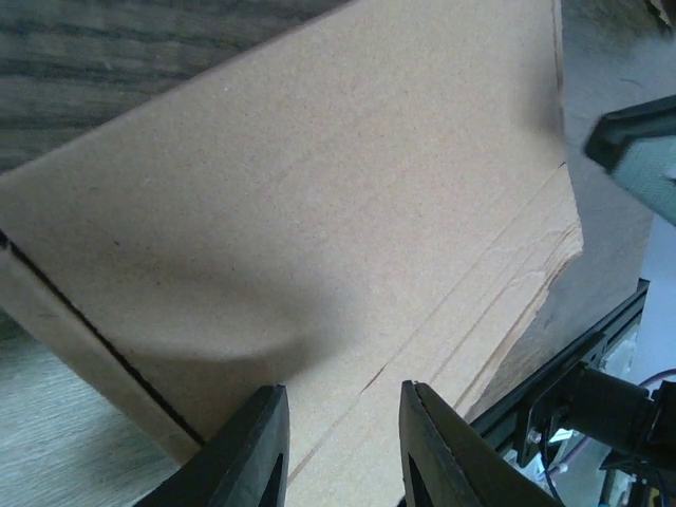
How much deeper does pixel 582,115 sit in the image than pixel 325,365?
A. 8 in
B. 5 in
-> A
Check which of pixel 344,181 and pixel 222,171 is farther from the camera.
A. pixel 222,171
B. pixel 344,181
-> B
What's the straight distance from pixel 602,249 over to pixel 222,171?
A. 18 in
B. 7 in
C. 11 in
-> A
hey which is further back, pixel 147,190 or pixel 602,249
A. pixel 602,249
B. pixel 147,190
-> A
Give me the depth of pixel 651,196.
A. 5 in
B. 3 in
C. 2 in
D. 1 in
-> A
